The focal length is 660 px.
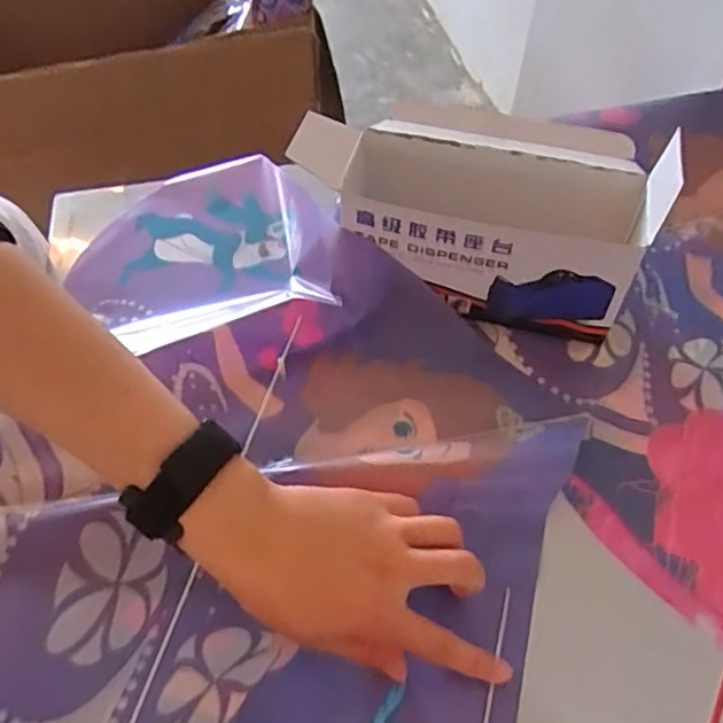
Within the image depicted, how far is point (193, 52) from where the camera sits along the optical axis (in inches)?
38.31

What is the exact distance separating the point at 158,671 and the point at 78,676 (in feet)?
0.141

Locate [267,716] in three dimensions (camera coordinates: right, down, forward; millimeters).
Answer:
(-50, 189, 353)

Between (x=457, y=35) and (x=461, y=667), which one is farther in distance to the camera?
(x=457, y=35)

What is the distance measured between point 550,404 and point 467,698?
0.213 meters

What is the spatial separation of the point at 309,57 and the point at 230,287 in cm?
66.6

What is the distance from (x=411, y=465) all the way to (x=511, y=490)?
67mm

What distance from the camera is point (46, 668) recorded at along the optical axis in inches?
14.40

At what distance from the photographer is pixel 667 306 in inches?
20.97

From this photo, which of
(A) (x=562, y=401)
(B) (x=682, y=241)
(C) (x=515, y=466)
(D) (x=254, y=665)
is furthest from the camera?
(B) (x=682, y=241)

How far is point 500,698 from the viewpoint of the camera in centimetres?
35.3

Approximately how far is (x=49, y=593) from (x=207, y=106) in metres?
0.811

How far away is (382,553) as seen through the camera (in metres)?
0.346

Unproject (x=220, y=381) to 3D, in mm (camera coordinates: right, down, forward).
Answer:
(-102, 15, 481)

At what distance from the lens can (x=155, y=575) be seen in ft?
1.314

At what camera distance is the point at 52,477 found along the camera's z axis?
43.5cm

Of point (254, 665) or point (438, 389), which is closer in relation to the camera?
point (254, 665)

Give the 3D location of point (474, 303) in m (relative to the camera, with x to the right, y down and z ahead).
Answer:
(0.087, -0.044, 0.509)

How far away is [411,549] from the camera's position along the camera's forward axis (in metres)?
0.351

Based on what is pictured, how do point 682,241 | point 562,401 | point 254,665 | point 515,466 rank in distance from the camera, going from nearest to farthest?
point 254,665, point 515,466, point 562,401, point 682,241

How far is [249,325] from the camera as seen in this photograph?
49.4 cm

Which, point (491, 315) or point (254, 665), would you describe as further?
point (491, 315)

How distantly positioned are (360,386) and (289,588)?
0.191 m
